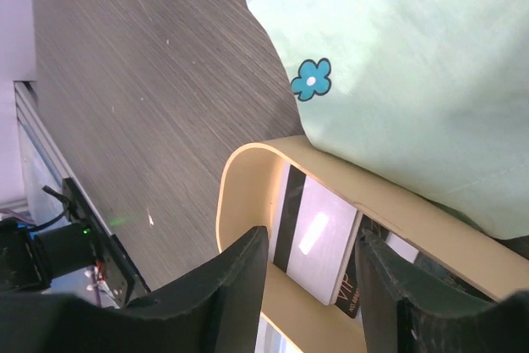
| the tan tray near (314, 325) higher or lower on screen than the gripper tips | lower |
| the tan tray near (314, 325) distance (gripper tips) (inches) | 3.3 |
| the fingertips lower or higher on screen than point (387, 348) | higher |
